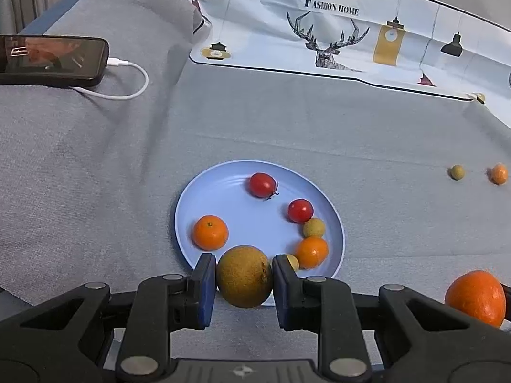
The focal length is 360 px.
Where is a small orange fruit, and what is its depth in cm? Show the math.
Position in the image: (313, 250)
Opposite edges: (297, 258), (327, 245)
Size in the image = sqrt((327 - 297)**2 + (258 - 245)**2) = 33 px
Real size ~ 3.8 cm
Depth = focal length * real size / size in the image = 360 * 3.8 / 33 = 41.5 cm
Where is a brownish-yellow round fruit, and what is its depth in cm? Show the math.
Position in the image: (244, 274)
Opposite edges: (244, 245), (244, 307)
Size in the image = 307 - 245 = 62 px
Real size ~ 2.4 cm
Depth = focal length * real size / size in the image = 360 * 2.4 / 62 = 13.9 cm
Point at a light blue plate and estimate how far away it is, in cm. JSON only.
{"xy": [257, 222], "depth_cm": 43.1}
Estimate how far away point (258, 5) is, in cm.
69.8
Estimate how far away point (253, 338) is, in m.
0.339
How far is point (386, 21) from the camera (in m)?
0.710
